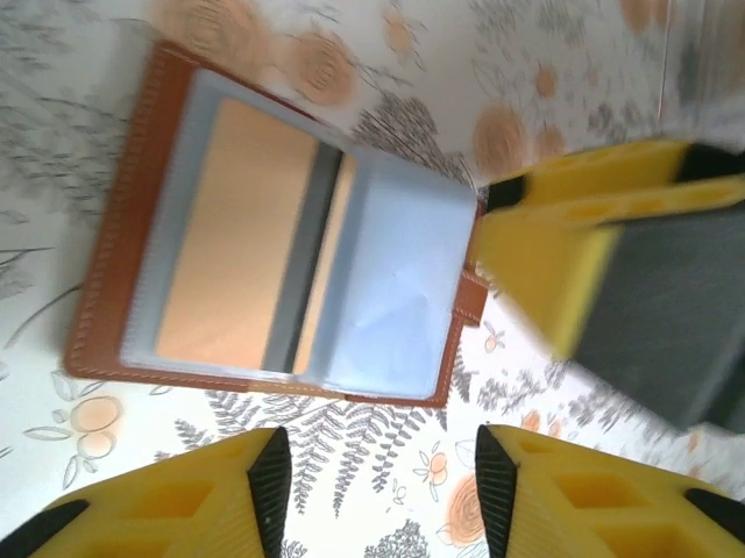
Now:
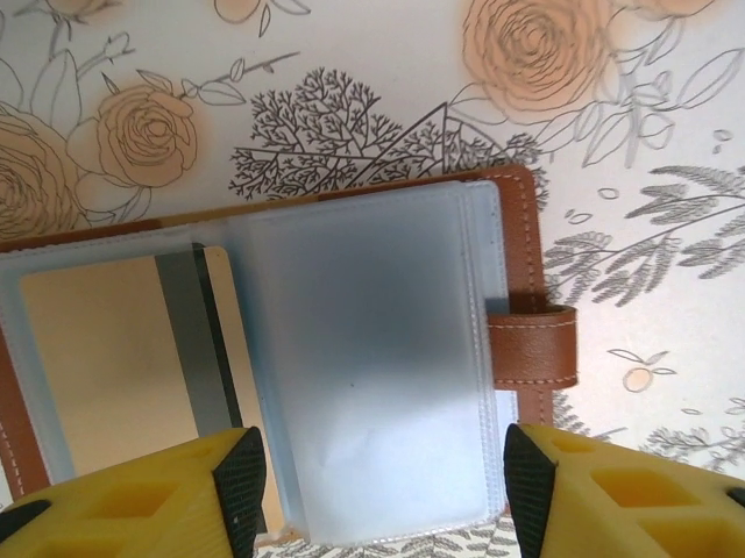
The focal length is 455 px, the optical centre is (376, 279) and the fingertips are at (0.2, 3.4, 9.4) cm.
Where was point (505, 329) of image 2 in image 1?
[466, 278]
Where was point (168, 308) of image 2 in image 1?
[305, 181]
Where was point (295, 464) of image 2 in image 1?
[338, 318]
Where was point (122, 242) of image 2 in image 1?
[295, 120]
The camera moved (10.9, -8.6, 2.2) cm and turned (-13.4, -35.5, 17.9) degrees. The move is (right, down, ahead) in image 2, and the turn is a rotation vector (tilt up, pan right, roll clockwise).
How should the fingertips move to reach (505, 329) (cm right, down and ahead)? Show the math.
In image 1: (466, 278)
Lens distortion: small
Corrected for the turn = (466, 278) rotated by (13.4, 35.5, -17.9) degrees = (838, 41)
Disparity in x = 838 - 505 = 333 px
Pixels from centre = 838 - 376 = 462 px
Depth = (focal length · move right - pixels from centre · move ahead) / disparity = (455 · 10.9 - 462 · 2.2) / 333 = (4959.5 - 1016.4) / 333 = 3943.1 / 333 = 11.8 cm
Right of the camera = (x - centre x) · depth / focal length = (505 - 376) · 11.8 / 455 = 3.3 cm
Down from the camera = (y - centre y) · depth / focal length = (329 - 279) · 11.8 / 455 = 1.3 cm
From the fingertips = (right, down, depth) - fingertips = (3.3, 1.3, 11.8) - (0.2, 3.4, 9.4) = (3.1, -2.1, 2.4) cm
Between the fingers? no
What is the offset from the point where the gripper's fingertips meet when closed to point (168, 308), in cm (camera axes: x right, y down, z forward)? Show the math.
In image 1: (305, 181)
Lens distortion: small
Corrected for the turn = (305, 181) rotated by (13.4, 35.5, -17.9) degrees = (553, 29)
Disparity in x = 553 - 168 = 385 px
Pixels from centre = 553 - 376 = 177 px
Depth = (focal length · move right - pixels from centre · move ahead) / disparity = (455 · 10.9 - 177 · 2.2) / 385 = (4959.5 - 389.4) / 385 = 4570.1 / 385 = 11.9 cm
Right of the camera = (x - centre x) · depth / focal length = (168 - 376) · 11.9 / 455 = -5.4 cm
Down from the camera = (y - centre y) · depth / focal length = (308 - 279) · 11.9 / 455 = 0.8 cm
From the fingertips = (right, down, depth) - fingertips = (-5.4, 0.8, 11.9) - (0.2, 3.4, 9.4) = (-5.6, -2.6, 2.5) cm
Between the fingers? no
